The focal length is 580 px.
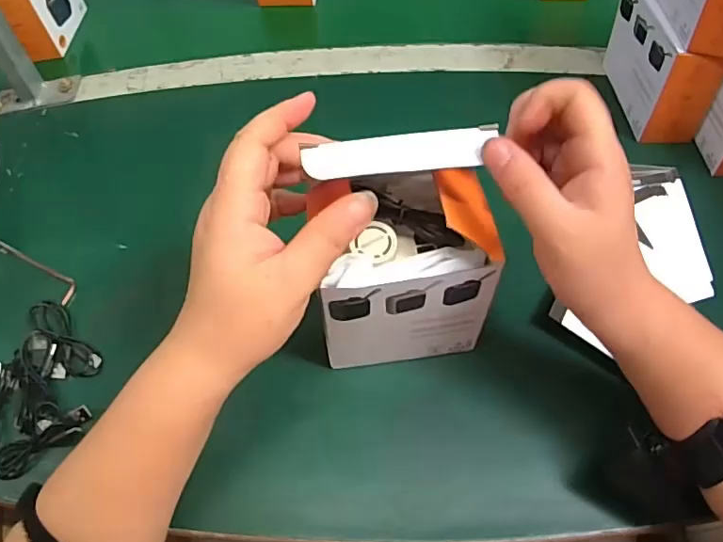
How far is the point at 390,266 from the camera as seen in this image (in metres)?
0.302

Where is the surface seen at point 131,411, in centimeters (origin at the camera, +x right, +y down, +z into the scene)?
(-11.0, 7.0, 26.1)

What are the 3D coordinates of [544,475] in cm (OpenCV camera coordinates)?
(12.8, 13.0, 35.3)

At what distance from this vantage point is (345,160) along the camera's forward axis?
0.261 metres

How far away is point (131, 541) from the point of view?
10.44 inches

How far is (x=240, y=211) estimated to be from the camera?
9.92 inches

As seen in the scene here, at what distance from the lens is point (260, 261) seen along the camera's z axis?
9.84 inches

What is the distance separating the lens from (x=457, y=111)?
537 millimetres

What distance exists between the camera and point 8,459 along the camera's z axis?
1.121 feet

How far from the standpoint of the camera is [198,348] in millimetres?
252

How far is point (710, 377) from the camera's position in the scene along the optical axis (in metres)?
0.258

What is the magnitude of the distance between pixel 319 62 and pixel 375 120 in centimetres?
7.6

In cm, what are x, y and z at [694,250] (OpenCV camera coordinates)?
(27.7, -1.7, 41.7)
